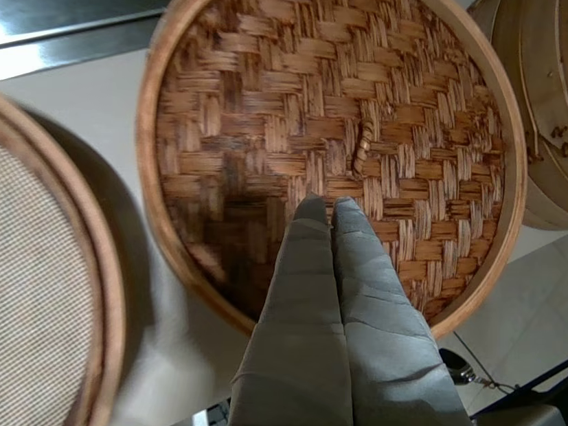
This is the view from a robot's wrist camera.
### Find the distance between the lid at (x=330, y=115) and the camera. I need it in inches. Number only.
11.1

### Find the distance between point (x=209, y=205) and the camera. I need it in inches. Number only.
9.9

### Find the distance between point (x=417, y=18) and the camera. I need it in inches. Number only.
12.2

### Find the distance between point (x=9, y=29) and the camera. I need it in inches. Number only.
11.2

### Find the distance between point (x=185, y=152) and the camera. I need it in inches. Number only.
9.9

### Find the distance between point (x=163, y=52) and the camera. I need it in inches. Number only.
9.8

### How far would I have to move to get from point (x=209, y=205) to the lid at (x=330, y=115) in a straight line in inches? Number only.
3.8

